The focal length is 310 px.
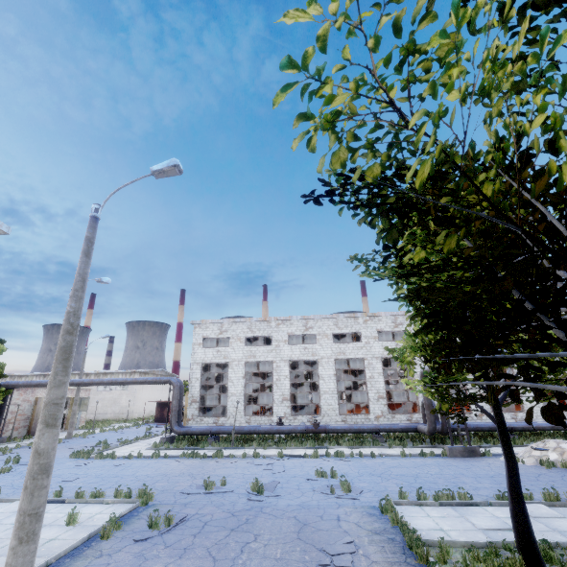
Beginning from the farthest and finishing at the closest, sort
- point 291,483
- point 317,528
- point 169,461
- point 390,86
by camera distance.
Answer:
point 169,461 > point 291,483 > point 317,528 > point 390,86

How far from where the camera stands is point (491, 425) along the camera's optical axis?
23861mm

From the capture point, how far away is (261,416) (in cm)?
2934

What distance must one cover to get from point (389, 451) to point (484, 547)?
13.9 meters

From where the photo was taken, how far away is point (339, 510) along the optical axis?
10.4 m

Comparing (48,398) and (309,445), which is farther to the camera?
(309,445)

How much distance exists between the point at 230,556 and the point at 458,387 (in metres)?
7.08

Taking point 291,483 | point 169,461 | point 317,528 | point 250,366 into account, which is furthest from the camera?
point 250,366

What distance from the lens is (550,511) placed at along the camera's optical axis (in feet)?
32.7

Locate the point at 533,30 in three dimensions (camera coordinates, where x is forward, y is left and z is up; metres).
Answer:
(3.27, -2.64, 2.68)

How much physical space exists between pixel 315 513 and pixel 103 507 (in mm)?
7685

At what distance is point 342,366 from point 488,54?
47437mm

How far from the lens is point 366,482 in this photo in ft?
45.1

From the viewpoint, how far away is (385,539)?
27.4 ft

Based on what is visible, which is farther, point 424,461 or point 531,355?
point 424,461

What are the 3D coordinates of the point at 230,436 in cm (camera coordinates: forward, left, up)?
(2736, 472, -1355)

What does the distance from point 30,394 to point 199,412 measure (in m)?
19.8

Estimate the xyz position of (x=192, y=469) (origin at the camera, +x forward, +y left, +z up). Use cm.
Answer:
(1662, 495, -1006)

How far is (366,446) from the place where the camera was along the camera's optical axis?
72.5 ft

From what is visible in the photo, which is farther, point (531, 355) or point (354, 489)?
point (354, 489)

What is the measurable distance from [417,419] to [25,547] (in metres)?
29.1

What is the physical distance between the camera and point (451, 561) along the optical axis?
23.8 ft

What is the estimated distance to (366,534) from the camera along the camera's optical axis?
866 cm
